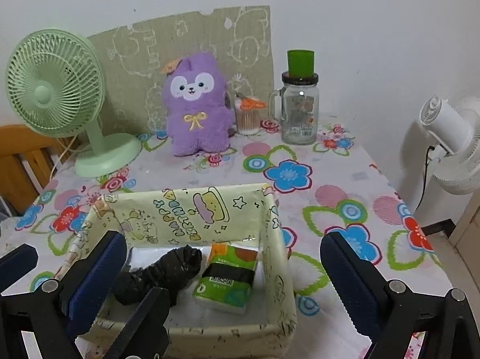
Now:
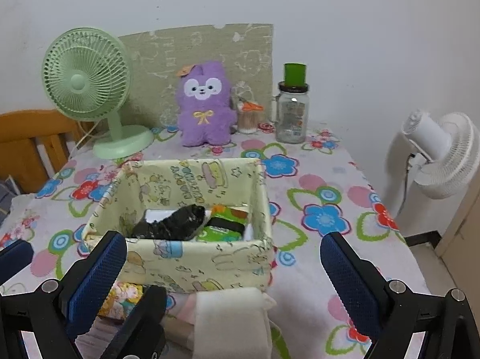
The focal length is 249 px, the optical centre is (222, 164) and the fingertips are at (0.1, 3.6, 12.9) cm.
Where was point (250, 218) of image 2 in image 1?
[261, 259]
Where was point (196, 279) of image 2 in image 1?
[195, 355]
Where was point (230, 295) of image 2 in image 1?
out of view
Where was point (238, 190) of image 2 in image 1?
[244, 223]
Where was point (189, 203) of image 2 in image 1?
[182, 242]
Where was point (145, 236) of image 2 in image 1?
[126, 296]
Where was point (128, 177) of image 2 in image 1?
[101, 216]
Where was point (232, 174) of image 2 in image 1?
[233, 206]
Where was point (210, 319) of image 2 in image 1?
out of view
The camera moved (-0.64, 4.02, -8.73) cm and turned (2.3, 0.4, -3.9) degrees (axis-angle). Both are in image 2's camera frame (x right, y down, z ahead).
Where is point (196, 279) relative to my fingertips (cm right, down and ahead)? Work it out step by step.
Match in image 1: (195, 355)
Lens distortion: too large to triangulate
Estimated depth ≈ 23.7 cm
Right of the camera ≈ -2.7 cm
Down from the camera ≈ 11.9 cm
Offset = (right, down, depth) − fingertips = (-2.7, 11.9, 23.7) − (0.1, 3.6, 12.9) = (-2.8, 8.3, 10.8) cm
Between the fingers? no
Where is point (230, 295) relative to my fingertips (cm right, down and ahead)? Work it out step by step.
Match in image 1: out of view, so can't triangulate
Estimated depth ≈ 23.0 cm
Right of the camera ≈ 0.8 cm
Down from the camera ≈ 13.4 cm
Offset = (right, down, depth) − fingertips = (0.8, 13.4, 23.0) − (0.1, 3.6, 12.9) = (0.7, 9.8, 10.1) cm
Between the fingers? no
